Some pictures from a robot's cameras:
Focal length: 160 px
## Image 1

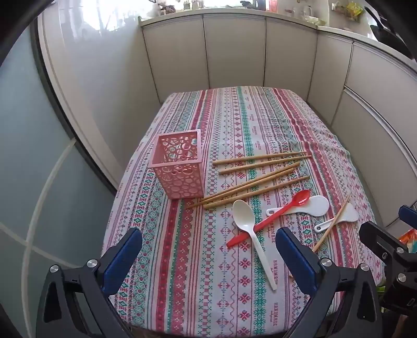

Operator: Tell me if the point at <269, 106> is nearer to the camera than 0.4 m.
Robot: no
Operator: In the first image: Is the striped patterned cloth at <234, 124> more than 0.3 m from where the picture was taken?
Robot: yes
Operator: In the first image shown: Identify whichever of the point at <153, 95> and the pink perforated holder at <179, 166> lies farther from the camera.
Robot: the point at <153, 95>
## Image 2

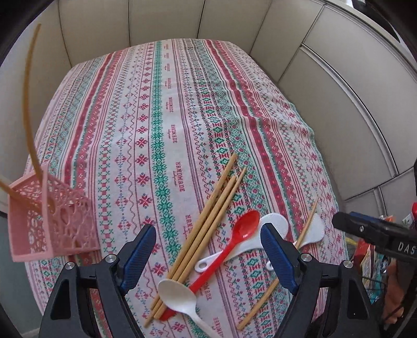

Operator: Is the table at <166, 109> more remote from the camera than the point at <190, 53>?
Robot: no
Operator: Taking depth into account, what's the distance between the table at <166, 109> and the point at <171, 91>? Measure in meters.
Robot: 0.055 m
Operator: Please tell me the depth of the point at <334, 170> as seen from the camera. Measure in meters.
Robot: 0.578 m
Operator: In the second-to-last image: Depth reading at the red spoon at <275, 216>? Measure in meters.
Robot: 0.262 m
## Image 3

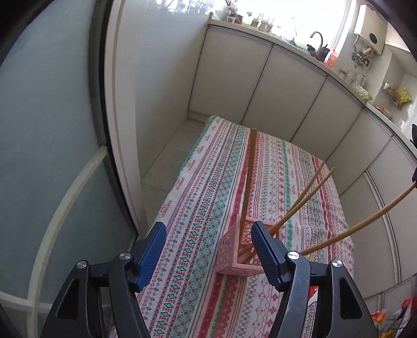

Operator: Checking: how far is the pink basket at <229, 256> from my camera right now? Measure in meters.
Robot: 0.204 m
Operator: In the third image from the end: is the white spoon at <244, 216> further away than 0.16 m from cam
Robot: yes
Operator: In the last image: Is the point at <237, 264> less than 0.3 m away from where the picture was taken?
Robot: yes
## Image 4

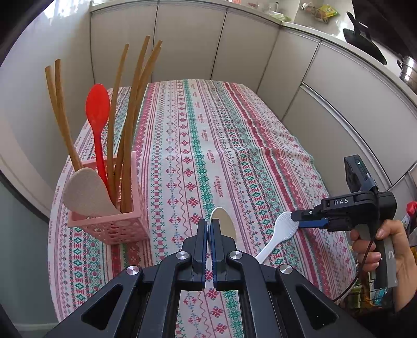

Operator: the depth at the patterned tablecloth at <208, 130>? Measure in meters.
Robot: 0.375 m
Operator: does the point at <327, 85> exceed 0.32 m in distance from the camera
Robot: yes
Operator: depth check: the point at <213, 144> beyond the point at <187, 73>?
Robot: no
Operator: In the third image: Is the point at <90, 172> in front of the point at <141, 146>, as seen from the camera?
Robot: yes
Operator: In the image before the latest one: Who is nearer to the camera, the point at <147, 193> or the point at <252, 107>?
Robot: the point at <147, 193>
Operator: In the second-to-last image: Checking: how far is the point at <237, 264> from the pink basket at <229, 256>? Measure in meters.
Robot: 0.024 m
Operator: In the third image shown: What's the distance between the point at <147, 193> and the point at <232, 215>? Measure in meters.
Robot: 0.494 m
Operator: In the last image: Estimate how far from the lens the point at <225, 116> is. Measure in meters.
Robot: 0.422 m
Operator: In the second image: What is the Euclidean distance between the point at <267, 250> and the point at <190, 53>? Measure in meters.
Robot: 0.482 m
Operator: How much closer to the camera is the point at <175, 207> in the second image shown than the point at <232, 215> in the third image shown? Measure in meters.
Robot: 0.147 m
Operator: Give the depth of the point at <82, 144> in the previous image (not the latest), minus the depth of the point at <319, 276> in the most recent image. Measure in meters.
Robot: -0.053 m
